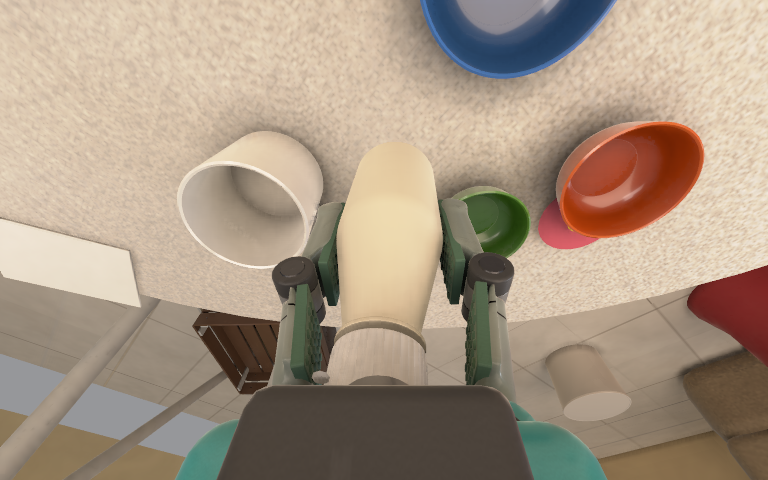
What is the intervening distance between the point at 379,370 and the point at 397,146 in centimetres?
11.5

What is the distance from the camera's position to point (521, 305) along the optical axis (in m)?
0.36

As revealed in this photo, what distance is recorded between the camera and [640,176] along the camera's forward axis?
0.820 feet

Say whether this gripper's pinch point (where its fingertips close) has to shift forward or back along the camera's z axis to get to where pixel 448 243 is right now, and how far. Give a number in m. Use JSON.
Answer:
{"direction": "back", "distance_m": 0.020}

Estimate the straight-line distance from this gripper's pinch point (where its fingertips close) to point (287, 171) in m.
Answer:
0.11

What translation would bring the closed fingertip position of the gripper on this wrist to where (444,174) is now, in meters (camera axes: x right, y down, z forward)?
(0.050, -0.058, 0.128)

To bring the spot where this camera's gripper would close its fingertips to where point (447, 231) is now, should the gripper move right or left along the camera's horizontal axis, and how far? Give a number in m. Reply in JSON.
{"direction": "right", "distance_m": 0.022}

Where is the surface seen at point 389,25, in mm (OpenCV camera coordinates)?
(4, -146, 201)

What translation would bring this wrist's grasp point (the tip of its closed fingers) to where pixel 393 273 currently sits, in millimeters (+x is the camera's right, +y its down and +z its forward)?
(-1, 11, -49)

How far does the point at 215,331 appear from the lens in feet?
3.97

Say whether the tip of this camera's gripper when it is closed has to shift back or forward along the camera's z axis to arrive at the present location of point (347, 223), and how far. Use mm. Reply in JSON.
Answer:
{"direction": "back", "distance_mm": 27}

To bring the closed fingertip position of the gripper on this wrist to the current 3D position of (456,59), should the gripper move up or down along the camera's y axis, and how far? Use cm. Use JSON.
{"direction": "up", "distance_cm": 10.5}

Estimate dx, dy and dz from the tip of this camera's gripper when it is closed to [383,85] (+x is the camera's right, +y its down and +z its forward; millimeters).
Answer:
(-4, -116, 87)

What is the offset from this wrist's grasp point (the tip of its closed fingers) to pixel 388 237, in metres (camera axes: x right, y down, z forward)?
(-0.002, 0.000, -0.040)

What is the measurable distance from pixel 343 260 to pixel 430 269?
29 mm

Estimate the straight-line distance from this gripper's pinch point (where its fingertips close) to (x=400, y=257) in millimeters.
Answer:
45

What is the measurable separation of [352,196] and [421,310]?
0.06 m

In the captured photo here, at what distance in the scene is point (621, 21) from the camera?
197mm

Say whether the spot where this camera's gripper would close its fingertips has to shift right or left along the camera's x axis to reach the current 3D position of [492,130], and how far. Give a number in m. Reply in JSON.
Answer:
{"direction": "right", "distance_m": 0.084}

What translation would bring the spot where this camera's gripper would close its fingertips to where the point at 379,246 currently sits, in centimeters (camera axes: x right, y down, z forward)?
(-0.5, 0.3, -4.2)
